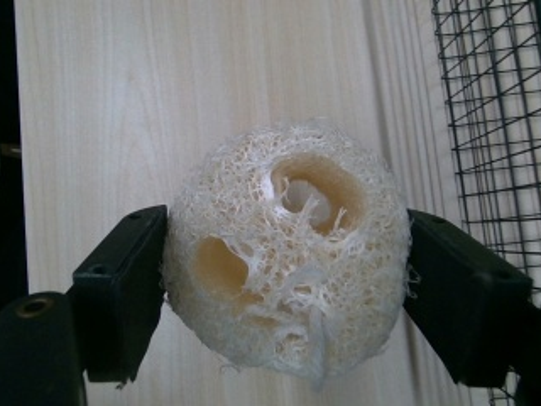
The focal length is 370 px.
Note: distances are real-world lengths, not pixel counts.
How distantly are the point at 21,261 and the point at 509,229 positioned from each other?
1.148 ft

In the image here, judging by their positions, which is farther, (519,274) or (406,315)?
(406,315)

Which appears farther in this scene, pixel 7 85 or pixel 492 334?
pixel 7 85

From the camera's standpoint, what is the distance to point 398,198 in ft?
0.28

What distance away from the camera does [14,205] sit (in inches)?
12.00

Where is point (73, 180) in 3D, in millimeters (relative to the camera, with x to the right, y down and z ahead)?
(-115, -13, 207)

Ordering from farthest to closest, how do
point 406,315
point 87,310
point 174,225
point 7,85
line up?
point 7,85, point 406,315, point 174,225, point 87,310

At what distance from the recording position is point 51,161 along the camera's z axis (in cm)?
20.8

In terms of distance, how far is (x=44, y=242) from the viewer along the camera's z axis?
0.20m

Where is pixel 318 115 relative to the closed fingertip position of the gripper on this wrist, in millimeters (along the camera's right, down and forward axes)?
(26, -56, 97)

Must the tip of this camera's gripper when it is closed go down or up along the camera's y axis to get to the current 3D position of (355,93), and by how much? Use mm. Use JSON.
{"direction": "up", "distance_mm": 68}

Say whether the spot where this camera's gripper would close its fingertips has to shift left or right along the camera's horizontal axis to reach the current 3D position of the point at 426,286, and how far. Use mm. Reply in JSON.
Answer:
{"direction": "right", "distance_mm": 34}

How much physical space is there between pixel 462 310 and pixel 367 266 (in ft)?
0.06

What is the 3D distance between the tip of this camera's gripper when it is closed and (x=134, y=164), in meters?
0.13

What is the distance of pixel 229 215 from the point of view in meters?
0.08

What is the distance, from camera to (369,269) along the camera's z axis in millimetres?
81

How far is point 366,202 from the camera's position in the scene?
0.08 meters

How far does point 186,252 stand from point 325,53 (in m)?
0.17

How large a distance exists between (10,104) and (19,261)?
13.9cm

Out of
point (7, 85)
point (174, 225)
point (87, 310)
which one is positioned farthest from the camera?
point (7, 85)

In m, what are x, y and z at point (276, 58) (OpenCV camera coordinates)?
(0.003, -0.084, 0.213)

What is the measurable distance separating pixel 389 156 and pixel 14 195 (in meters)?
0.31

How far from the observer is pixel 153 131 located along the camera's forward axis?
0.21m

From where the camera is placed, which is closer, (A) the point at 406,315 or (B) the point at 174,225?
(B) the point at 174,225

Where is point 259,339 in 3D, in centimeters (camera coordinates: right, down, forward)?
(-0.3, 3.0, 8.0)

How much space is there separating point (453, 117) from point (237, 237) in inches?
6.96

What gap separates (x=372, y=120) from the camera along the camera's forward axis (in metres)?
0.21
